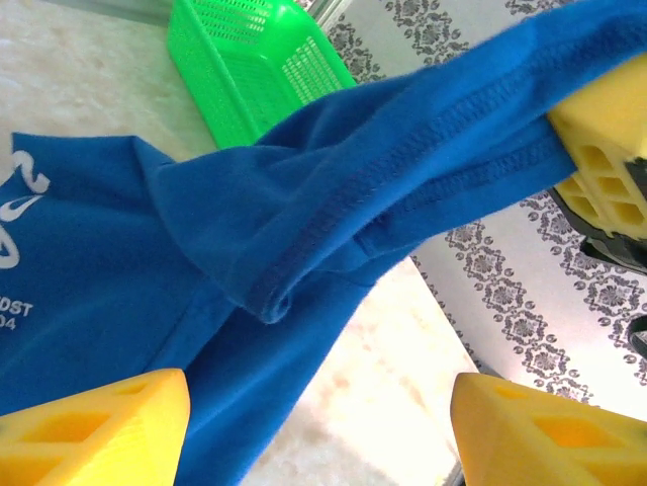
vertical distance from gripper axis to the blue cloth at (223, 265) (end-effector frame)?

Up by 1.0 cm.

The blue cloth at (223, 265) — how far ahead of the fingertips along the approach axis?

Roughly 4.2 cm.

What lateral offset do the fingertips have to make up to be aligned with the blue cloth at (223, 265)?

Left by 3.1 cm.

